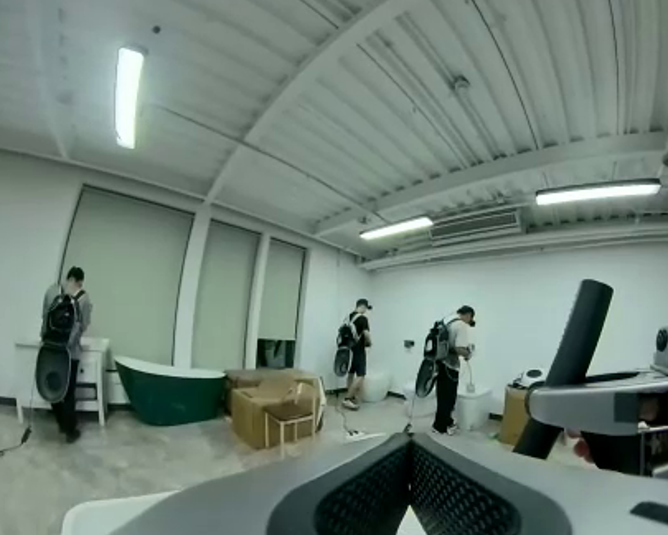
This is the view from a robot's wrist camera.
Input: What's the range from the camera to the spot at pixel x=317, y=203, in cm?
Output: 368.4
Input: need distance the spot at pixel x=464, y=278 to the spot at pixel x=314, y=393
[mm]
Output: 2851
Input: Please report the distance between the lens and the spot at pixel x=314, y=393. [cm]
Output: 214.6
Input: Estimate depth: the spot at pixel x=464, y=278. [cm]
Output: 356.4
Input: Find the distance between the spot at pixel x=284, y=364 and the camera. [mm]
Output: 4049
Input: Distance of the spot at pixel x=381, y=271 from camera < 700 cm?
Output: yes
